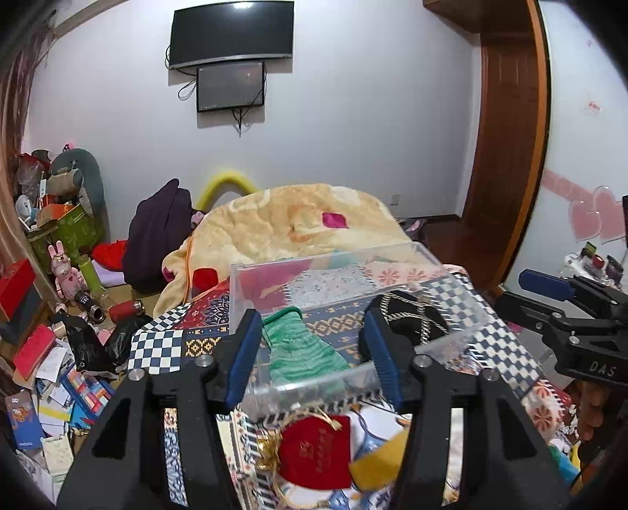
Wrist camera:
depth at the green knitted glove ... 23 cm.
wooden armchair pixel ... No wooden armchair in this image.
